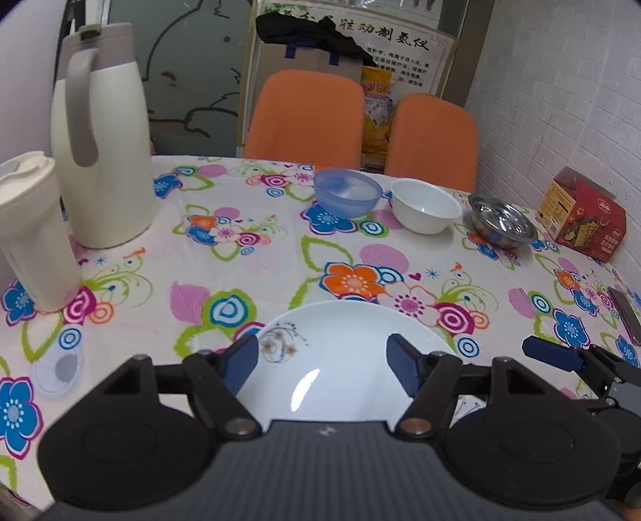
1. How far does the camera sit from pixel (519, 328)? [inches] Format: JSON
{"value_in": 12.3}
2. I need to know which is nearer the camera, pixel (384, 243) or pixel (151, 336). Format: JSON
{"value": "pixel (151, 336)"}
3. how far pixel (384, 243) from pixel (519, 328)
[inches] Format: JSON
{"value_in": 8.3}
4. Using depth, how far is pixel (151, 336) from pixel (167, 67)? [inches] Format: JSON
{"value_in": 58.2}
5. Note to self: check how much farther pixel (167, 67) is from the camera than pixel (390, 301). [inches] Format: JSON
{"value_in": 29.3}
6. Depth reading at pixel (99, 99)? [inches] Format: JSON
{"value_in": 7.3}
